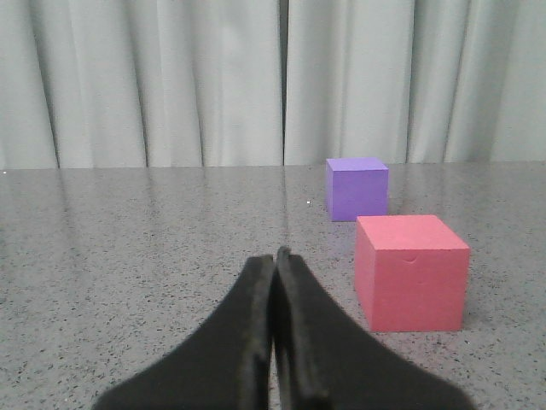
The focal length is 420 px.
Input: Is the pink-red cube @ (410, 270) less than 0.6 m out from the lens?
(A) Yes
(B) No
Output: A
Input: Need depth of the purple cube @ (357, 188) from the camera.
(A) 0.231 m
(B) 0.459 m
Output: B
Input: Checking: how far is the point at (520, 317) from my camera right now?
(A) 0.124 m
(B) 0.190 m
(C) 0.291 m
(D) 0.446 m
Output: C
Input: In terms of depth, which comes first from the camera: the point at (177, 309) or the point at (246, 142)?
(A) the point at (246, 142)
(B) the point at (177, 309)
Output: B
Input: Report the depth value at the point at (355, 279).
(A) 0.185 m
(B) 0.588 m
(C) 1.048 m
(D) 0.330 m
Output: D
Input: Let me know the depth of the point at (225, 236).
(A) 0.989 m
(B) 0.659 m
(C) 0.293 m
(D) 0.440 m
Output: D
